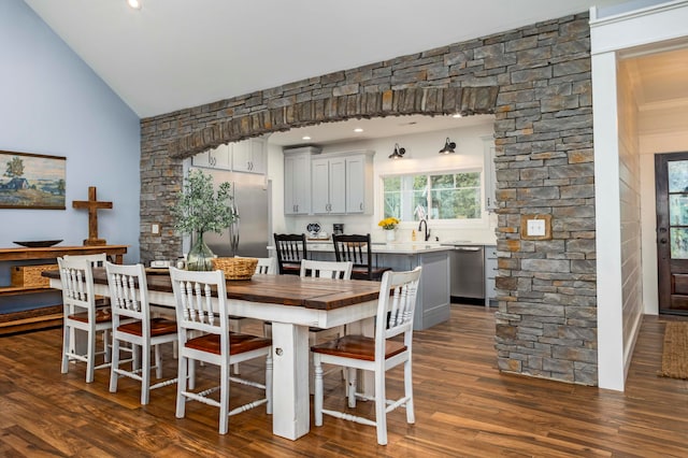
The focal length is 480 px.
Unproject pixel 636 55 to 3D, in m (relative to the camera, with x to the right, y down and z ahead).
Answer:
(1.98, -1.18, 3.22)

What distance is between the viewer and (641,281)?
18.7 feet

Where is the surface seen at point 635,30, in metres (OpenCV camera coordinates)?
(1.89, -1.28, 3.08)

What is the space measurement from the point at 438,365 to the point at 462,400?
2.56ft

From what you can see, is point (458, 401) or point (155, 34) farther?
point (155, 34)

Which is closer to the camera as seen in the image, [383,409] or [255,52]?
[383,409]

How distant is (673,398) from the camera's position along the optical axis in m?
3.03

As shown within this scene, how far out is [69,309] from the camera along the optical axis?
3729 millimetres

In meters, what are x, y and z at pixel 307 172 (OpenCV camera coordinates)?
(-0.65, -1.02, 8.58)

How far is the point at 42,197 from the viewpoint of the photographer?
5539 millimetres

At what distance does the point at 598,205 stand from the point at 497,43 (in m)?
1.41

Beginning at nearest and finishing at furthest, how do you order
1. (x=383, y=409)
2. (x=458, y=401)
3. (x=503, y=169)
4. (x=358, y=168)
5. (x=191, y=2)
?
(x=383, y=409), (x=458, y=401), (x=503, y=169), (x=191, y=2), (x=358, y=168)

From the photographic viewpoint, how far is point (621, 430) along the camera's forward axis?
8.35 ft

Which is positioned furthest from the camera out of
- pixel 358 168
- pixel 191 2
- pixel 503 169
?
pixel 358 168

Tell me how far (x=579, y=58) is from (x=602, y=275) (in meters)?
1.49

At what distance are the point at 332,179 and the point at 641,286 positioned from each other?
191 inches

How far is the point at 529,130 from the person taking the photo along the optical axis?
3.45 m

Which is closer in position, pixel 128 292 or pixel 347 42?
pixel 128 292

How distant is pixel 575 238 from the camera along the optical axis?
10.8 feet

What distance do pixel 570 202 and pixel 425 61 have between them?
1611 mm

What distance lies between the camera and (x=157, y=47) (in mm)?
5078

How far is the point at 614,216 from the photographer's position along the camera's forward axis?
3145 mm

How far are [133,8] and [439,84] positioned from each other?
3147mm
